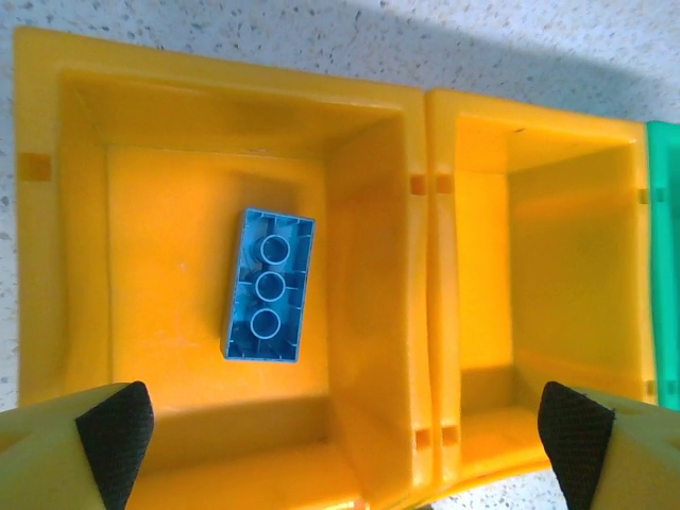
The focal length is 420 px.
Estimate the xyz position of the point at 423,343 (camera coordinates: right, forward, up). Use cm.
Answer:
(2.9, 14.3, -3.1)

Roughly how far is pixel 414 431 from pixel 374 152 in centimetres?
10.2

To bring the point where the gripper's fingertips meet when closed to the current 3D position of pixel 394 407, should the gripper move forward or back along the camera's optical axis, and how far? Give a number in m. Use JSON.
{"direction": "forward", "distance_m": 0.057}

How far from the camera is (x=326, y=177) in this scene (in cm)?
20.5

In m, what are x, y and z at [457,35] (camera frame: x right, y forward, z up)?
(0.070, 0.246, 0.131)

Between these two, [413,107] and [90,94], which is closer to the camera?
[90,94]

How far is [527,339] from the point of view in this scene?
0.795 feet

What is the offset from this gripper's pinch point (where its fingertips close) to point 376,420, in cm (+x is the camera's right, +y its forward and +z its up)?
(1.3, 6.9, -3.1)

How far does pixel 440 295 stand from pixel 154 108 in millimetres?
113

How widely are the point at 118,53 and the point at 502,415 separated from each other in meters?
0.247

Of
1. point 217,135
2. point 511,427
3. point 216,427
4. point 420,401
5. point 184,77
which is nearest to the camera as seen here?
point 184,77

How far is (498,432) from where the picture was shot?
213mm

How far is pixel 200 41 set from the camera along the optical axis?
0.629 feet

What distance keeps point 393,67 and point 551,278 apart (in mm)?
145

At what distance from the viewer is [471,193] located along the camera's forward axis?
0.243 metres

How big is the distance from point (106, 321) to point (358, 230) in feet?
0.356

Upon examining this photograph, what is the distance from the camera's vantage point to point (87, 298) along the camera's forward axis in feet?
0.426

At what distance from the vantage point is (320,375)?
208 mm

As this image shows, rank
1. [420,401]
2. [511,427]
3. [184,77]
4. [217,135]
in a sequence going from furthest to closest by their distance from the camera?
1. [511,427]
2. [217,135]
3. [420,401]
4. [184,77]

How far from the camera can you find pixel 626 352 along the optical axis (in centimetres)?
19.1

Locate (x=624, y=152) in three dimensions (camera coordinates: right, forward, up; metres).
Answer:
(0.129, 0.186, 0.046)

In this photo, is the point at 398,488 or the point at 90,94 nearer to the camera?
the point at 90,94

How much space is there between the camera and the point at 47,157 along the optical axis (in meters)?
0.102

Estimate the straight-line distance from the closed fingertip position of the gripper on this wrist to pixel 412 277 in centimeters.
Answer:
6.0

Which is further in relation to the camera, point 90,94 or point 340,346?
point 340,346

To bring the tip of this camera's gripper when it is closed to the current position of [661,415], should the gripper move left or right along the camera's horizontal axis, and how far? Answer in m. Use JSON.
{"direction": "right", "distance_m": 0.056}

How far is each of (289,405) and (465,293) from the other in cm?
11.7
